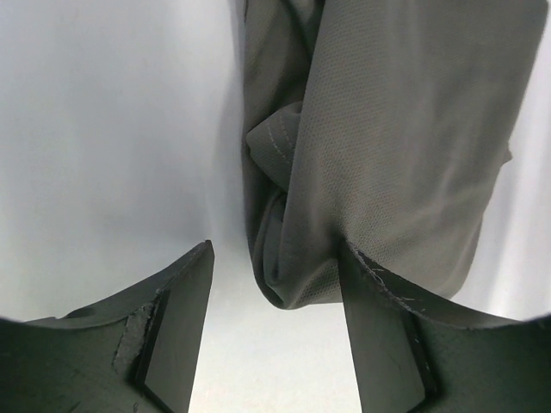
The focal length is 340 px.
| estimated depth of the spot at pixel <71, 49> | 11.8 cm |
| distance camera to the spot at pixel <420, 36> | 16.1 cm |
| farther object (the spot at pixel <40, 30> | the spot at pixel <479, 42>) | The spot at pixel <479, 42> |
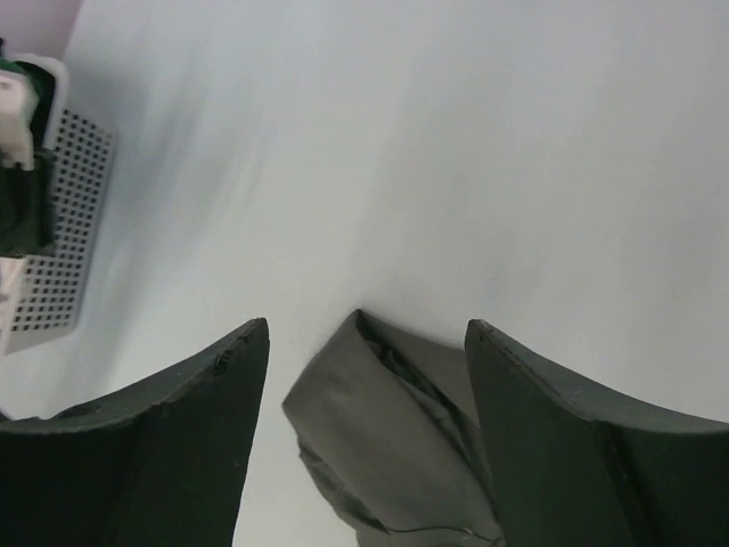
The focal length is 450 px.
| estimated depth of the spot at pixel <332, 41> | 47.2 cm |
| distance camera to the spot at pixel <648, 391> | 33.9 cm |
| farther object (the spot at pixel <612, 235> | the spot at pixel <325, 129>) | The spot at pixel <325, 129> |
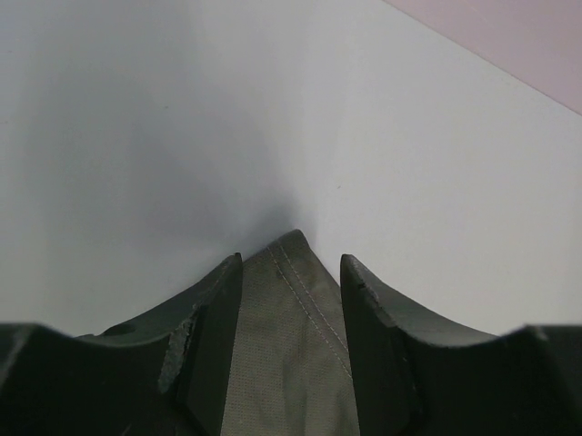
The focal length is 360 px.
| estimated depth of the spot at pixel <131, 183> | 13.6 cm |
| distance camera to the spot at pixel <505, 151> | 24.5 cm |
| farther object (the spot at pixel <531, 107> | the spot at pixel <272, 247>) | The spot at pixel <531, 107> |
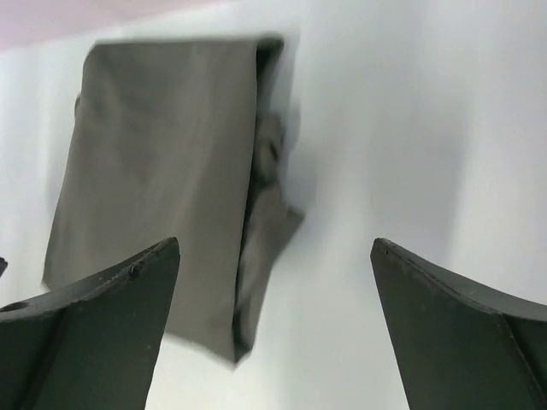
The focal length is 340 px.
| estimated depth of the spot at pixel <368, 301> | 20.3 cm |
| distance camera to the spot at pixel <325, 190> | 21.5 cm |
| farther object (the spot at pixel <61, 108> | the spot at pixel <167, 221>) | The spot at pixel <61, 108> |
